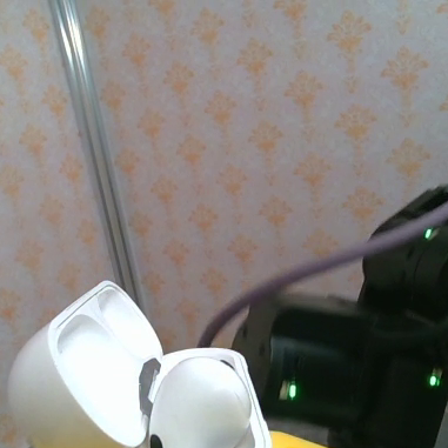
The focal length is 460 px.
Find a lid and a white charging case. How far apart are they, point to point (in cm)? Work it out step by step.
Lid: pixel (82, 375), depth ≈ 6.3 cm
White charging case: pixel (78, 399), depth ≈ 5.6 cm
Offset across the image ≈ 0.2 cm
Depth offset = 6.3 − 5.6 = 0.7 cm
Total distance = √(offset across the image² + depth offset²) = √(0.2² + 0.7²) = 0.7 cm
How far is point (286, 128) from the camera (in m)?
0.732
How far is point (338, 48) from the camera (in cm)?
66.1
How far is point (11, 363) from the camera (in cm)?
74.8
